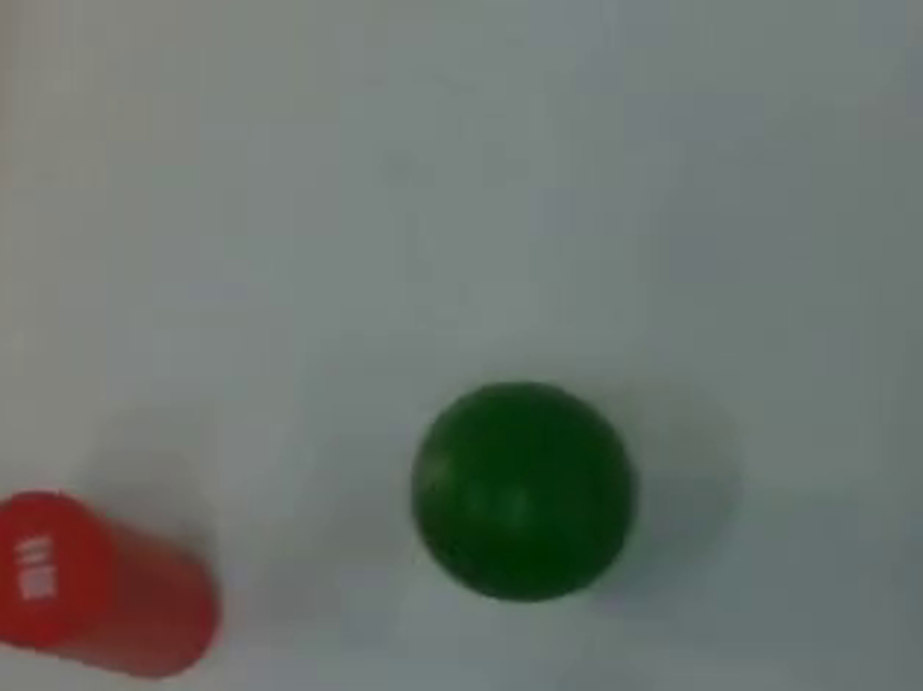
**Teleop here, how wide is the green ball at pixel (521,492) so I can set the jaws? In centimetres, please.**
Best guess: 4.4 cm.

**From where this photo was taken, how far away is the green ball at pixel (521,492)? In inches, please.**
I'd estimate 13.2 in.

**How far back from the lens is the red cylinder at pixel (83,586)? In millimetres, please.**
Estimated at 320 mm.

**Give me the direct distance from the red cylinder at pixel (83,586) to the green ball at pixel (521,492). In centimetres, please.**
That's roughly 8.1 cm.

